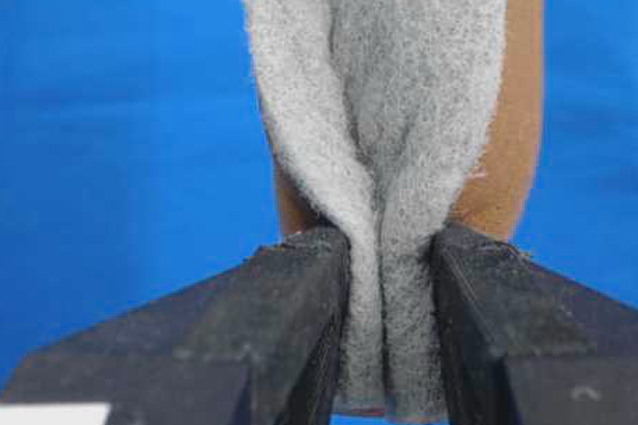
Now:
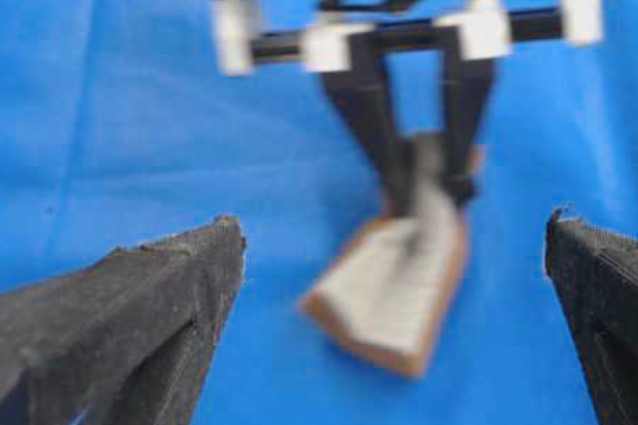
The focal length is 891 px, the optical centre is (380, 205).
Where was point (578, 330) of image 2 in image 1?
on the gripper
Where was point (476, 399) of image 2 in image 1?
hidden
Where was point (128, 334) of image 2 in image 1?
on the gripper
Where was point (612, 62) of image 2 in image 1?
out of view
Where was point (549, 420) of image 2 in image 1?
out of view
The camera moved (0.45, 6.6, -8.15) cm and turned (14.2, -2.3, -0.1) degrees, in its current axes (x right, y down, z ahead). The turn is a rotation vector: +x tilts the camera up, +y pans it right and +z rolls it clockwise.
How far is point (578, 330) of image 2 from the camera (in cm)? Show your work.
Same point in image 1: it moves with the camera, so can't triangulate
Depth by eye ≈ 14.7 cm
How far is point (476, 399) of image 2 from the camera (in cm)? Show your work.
Same point in image 1: hidden, so can't triangulate
Depth by eye ≈ 36.7 cm
